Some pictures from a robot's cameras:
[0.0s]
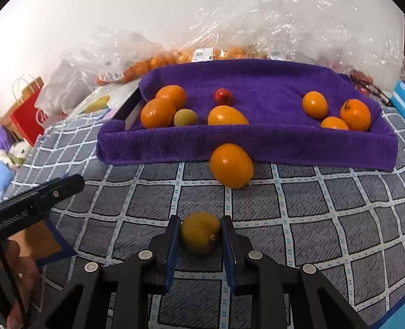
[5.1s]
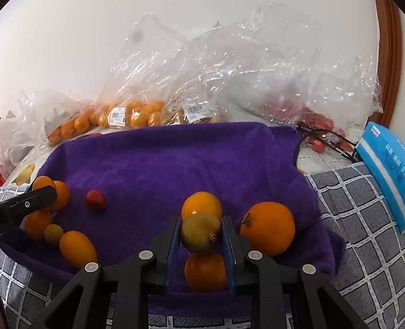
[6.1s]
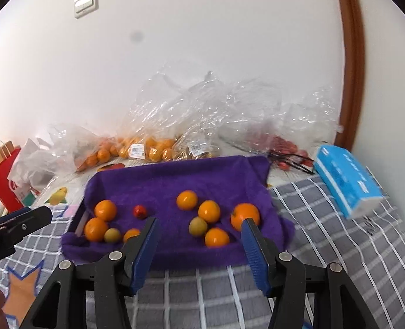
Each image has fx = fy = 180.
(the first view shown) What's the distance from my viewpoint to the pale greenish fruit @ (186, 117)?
Approx. 7.3 inches
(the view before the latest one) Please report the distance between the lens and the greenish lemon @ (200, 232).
Approx. 4.0 inches
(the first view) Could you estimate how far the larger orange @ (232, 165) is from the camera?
Approx. 5.1 inches
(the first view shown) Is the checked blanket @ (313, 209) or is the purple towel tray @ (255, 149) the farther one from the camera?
The purple towel tray
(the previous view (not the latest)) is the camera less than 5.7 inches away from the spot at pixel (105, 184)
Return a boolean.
False
